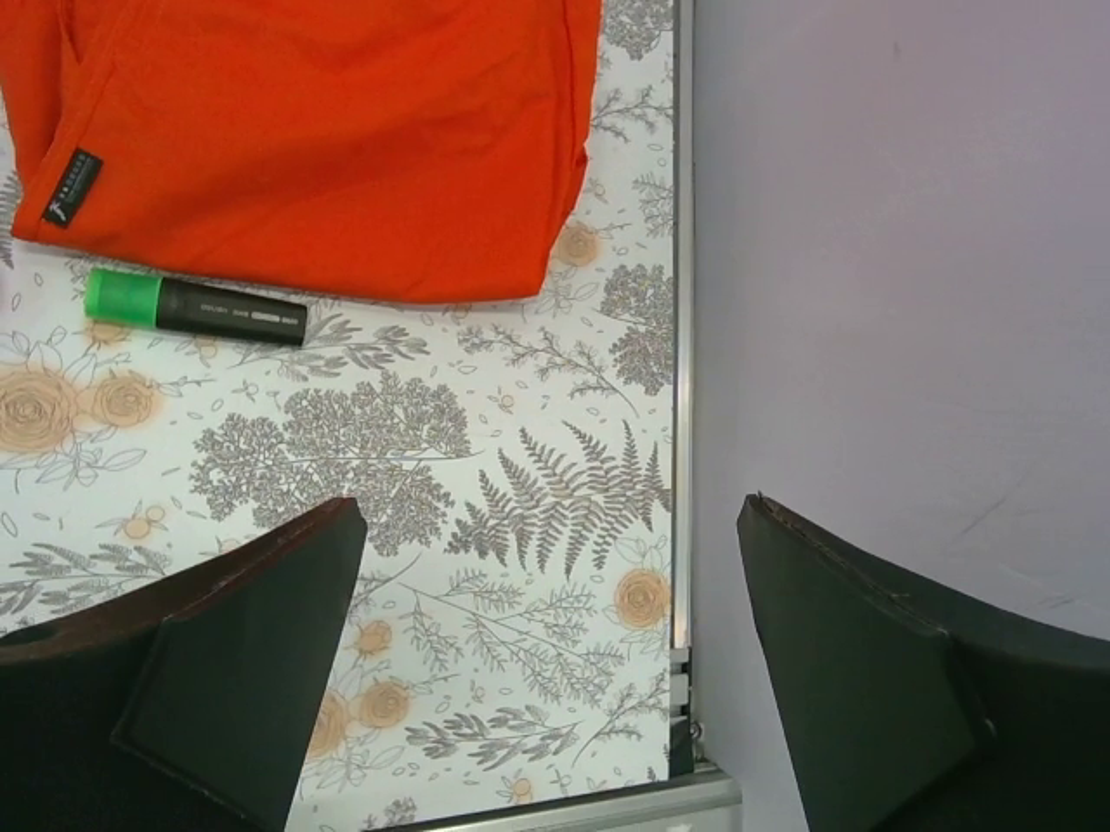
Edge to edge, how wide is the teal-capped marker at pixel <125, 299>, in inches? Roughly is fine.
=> 1 in
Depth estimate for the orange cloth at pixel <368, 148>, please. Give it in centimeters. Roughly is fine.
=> 37 cm
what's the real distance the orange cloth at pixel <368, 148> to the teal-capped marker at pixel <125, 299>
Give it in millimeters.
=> 147 mm
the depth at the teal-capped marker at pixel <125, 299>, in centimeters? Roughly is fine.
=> 34 cm
